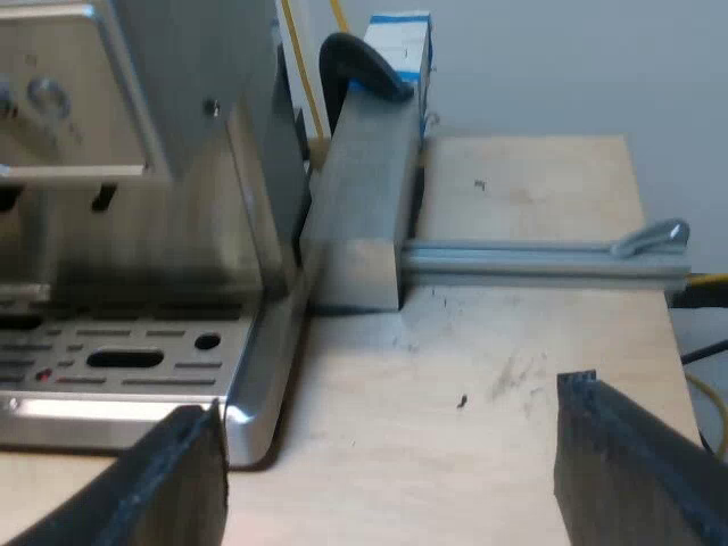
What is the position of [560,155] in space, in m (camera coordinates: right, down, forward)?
(0.206, -0.145, 0.775)

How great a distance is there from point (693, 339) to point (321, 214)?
51.50 inches

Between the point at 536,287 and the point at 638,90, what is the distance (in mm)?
771

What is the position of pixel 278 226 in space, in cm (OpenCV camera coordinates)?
(-7.2, -4.4, 52.4)

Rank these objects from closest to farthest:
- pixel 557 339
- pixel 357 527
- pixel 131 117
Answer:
1. pixel 131 117
2. pixel 357 527
3. pixel 557 339

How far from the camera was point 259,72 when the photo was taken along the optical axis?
497 mm

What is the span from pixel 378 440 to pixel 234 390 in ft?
0.36

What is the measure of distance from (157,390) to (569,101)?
1.00 meters

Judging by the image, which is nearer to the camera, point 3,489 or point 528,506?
point 528,506

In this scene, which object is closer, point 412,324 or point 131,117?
point 131,117

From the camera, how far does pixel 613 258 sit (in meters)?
0.59

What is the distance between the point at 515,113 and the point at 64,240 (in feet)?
3.04

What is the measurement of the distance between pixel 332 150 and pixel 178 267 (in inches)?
7.82

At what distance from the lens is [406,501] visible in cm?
46.4

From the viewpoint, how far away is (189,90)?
371mm

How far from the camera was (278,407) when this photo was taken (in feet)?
1.64

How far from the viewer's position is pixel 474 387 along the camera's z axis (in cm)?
53.3

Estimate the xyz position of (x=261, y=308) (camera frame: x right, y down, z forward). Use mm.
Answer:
(-88, 18, 538)

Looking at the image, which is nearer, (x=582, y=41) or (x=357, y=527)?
(x=357, y=527)

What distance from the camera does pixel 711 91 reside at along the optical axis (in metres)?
1.21

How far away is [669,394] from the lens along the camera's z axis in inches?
20.22

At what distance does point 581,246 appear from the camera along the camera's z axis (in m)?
0.61

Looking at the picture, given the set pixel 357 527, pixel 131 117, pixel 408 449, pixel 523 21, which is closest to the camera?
pixel 131 117
